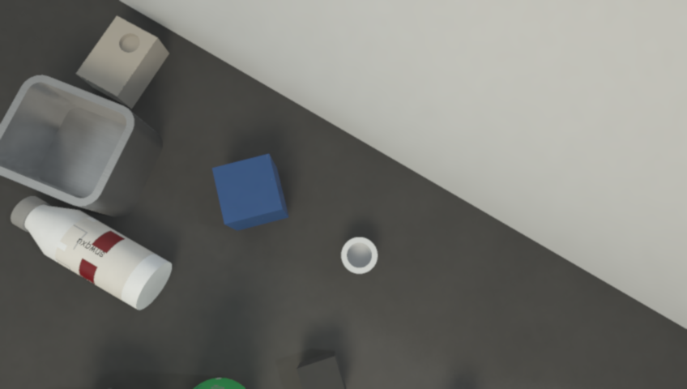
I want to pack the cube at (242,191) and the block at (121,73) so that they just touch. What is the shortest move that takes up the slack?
About 0.121 m.

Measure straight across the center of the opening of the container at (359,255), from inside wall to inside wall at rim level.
About 0.022 m.

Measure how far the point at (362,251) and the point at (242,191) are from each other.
About 0.123 m.

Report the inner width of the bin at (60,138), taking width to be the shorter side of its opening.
About 0.079 m.

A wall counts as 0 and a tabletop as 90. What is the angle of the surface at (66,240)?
About 90 degrees.

